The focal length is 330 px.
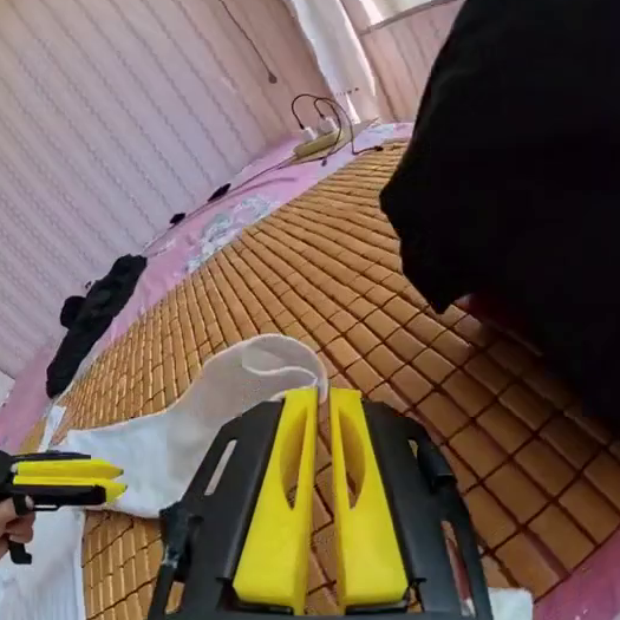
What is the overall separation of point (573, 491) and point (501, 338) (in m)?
0.157

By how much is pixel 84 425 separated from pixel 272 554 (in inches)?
31.32

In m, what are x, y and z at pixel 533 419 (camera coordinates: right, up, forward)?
(0.176, -0.077, 0.213)

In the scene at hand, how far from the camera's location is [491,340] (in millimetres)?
288

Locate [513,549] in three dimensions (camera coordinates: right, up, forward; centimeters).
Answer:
(13.6, -14.9, 15.3)

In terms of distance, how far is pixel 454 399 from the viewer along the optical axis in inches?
10.36

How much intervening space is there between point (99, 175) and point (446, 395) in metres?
2.147

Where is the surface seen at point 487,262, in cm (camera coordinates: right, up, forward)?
(11.7, 3.6, 20.4)

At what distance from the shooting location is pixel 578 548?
0.129 meters

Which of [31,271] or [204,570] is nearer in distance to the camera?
[204,570]

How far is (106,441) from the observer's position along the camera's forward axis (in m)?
0.493

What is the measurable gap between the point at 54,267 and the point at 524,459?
238.9 cm

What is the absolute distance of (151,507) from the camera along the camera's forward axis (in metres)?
0.326

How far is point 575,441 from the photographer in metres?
0.183

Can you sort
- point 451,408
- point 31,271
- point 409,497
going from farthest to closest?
point 31,271
point 451,408
point 409,497

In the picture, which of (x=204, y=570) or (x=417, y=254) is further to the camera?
(x=417, y=254)

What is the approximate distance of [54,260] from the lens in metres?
1.741

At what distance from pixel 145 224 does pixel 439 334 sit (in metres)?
2.042

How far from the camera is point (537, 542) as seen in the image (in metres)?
0.147

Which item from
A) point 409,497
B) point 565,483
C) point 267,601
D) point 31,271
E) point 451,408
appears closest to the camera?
point 267,601

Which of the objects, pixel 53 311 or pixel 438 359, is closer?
pixel 438 359

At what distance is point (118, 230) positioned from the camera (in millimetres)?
1867

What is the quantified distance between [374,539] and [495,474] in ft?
0.653
